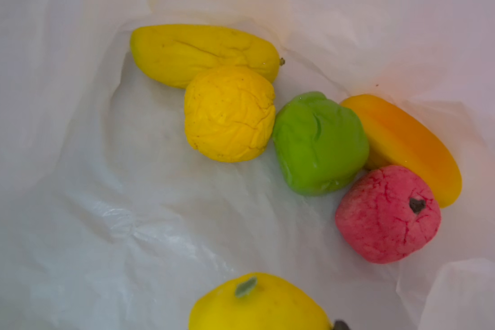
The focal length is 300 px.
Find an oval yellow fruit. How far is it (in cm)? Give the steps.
Location: (228, 95)
Edges: (184, 114), (275, 114)
Apparent size = 275 - 184 = 91 px
True size ≈ 6.4 cm
Distance from the camera = focal length · true size / apparent size = 300 · 6.4 / 91 = 21.1 cm
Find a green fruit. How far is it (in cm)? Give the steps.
Location: (318, 136)
Edges: (277, 155), (362, 128)
Apparent size = √((362 - 277)² + (155 - 128)²) = 89 px
True size ≈ 6.6 cm
Distance from the camera = focal length · true size / apparent size = 300 · 6.6 / 89 = 22.2 cm
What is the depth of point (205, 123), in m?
0.201
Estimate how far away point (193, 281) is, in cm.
21.3
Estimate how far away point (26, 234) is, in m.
0.200
